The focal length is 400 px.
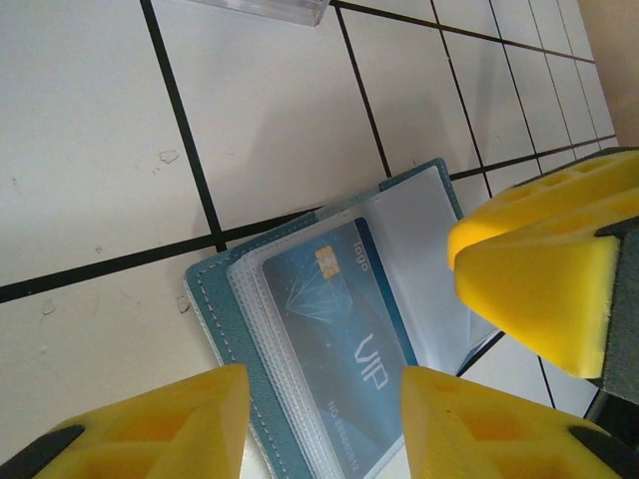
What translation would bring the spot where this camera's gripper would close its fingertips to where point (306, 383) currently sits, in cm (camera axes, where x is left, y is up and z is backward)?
(0.5, -1.4, -4.1)

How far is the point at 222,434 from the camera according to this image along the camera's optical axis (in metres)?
0.071

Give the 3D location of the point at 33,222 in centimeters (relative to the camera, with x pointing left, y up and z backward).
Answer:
(7.4, 0.5, -10.2)

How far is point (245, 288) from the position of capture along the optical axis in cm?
12.7

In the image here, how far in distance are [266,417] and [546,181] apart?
12.0 cm

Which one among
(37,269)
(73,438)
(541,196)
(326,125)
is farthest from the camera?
(326,125)

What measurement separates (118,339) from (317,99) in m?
0.126

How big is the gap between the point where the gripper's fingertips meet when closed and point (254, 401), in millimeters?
38

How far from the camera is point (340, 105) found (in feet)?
0.608

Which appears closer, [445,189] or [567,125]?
[445,189]

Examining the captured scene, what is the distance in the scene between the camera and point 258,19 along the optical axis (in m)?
0.163

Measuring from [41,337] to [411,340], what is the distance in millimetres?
134

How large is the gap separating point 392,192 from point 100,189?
0.120 m

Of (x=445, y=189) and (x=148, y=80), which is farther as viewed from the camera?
(x=445, y=189)

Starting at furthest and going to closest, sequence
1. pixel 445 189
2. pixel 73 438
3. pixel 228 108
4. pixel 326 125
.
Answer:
pixel 445 189 → pixel 326 125 → pixel 228 108 → pixel 73 438

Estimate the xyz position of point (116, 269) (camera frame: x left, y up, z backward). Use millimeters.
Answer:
(58, -8, -112)

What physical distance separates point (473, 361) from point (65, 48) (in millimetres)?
224

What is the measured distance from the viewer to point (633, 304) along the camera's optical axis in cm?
7.9

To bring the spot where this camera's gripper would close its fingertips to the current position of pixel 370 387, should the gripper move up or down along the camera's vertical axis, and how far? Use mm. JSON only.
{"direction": "down", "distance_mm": 22}

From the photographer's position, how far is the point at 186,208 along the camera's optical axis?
12.9 cm

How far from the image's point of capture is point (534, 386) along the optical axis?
254 millimetres

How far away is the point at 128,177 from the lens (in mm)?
119

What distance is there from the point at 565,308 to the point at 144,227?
4.48 inches

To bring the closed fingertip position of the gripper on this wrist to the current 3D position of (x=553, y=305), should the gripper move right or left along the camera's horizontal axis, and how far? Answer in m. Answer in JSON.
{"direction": "right", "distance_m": 0.052}

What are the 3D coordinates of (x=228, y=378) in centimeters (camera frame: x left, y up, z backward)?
(1.9, -2.9, -8.2)

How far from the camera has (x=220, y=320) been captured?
4.70 inches

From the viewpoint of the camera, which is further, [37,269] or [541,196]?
[541,196]
